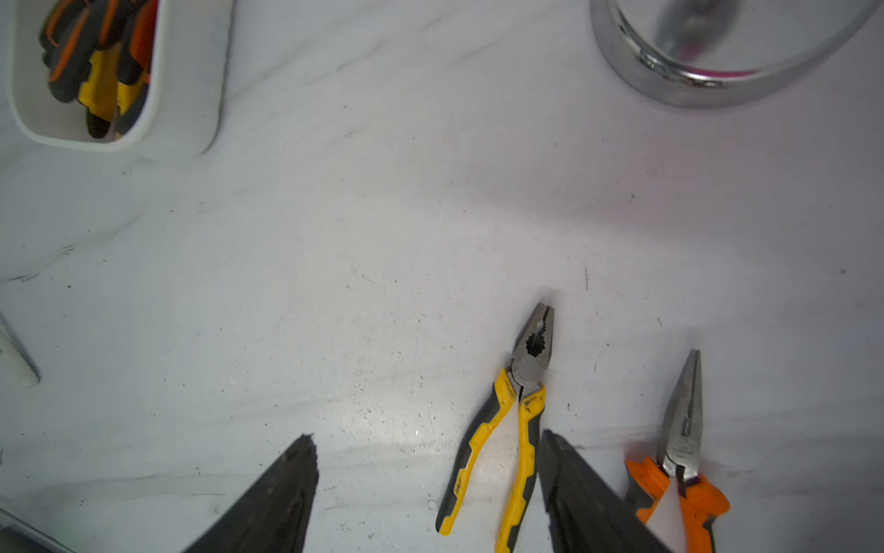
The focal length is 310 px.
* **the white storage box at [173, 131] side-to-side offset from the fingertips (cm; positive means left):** 20.7
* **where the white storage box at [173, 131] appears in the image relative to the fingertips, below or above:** above
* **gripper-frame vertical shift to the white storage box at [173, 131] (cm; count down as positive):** -7.4
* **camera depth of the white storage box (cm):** 24.7
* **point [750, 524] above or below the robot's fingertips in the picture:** below
